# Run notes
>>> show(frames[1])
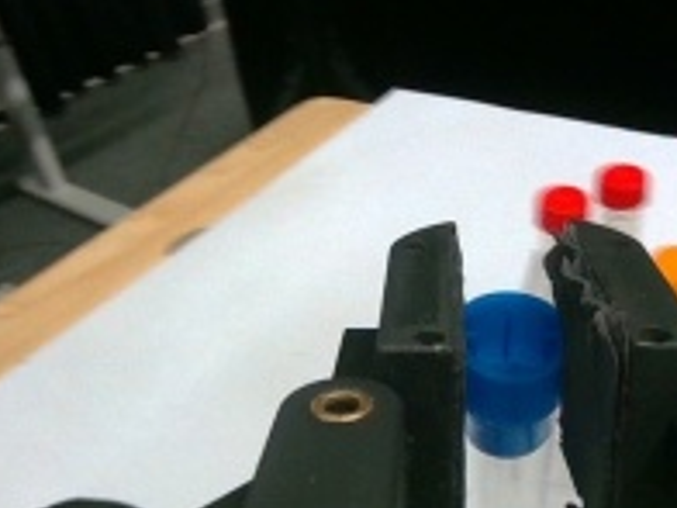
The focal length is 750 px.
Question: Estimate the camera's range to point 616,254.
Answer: About 0.09 m.

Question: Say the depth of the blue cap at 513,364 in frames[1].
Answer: About 0.09 m.

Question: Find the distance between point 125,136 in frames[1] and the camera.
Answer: About 2.18 m.

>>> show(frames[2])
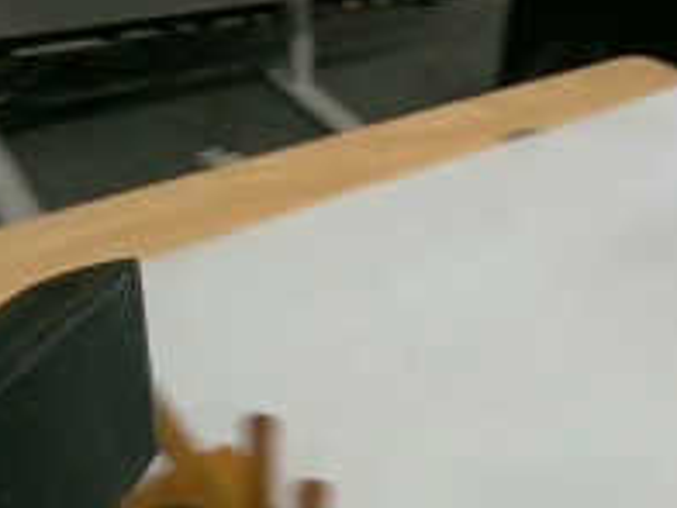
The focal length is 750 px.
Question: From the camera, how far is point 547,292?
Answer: About 0.39 m.

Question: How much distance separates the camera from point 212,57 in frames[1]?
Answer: About 2.59 m.

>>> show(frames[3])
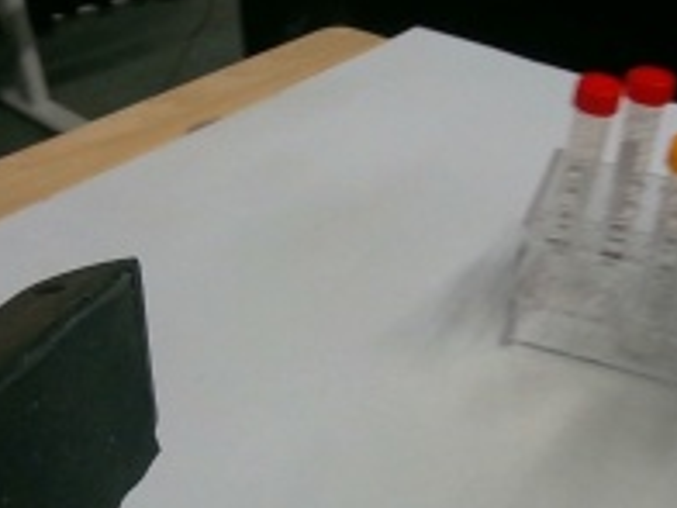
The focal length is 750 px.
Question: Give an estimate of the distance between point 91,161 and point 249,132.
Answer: About 0.11 m.

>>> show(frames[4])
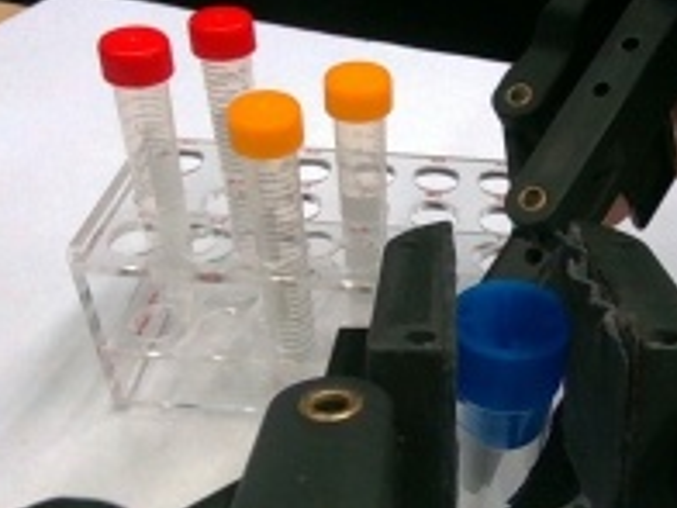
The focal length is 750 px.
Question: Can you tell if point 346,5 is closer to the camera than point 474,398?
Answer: No.

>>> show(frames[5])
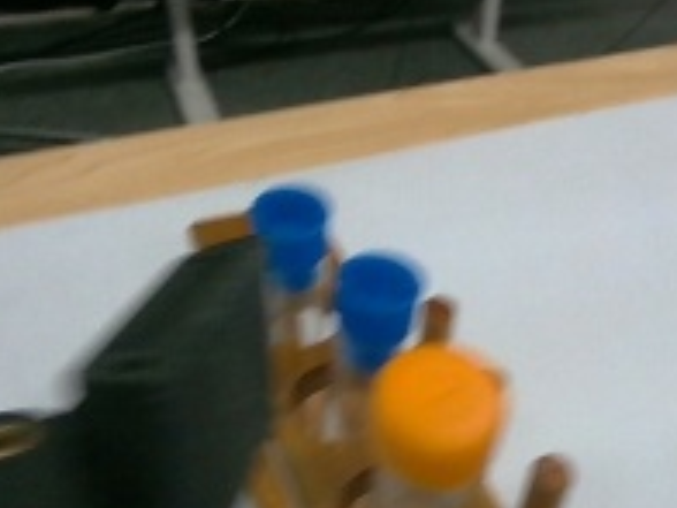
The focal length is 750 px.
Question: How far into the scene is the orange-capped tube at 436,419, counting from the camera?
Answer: About 0.11 m.

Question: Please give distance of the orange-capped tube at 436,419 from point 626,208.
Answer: About 0.29 m.

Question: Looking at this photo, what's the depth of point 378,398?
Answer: About 0.12 m.

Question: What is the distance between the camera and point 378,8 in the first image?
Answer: About 1.37 m.

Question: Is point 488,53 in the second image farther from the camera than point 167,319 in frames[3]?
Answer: Yes.

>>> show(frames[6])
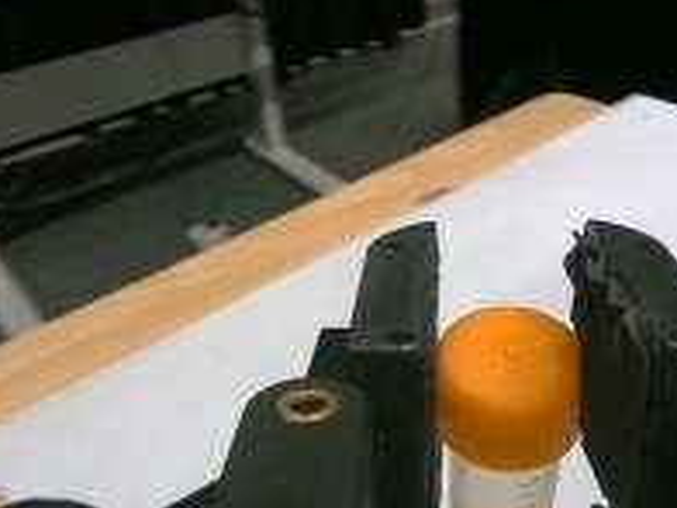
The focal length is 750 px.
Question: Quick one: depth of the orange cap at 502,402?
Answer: About 0.08 m.

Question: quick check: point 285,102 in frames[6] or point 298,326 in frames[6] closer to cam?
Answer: Point 298,326 in frames[6].

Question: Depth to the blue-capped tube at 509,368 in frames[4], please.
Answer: About 0.09 m.

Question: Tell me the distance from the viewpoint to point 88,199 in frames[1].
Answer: About 1.82 m.

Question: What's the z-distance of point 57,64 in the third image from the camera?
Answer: About 2.17 m.

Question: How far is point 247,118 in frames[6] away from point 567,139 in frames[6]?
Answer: About 1.75 m.

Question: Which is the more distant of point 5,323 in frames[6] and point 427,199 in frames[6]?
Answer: Point 5,323 in frames[6].

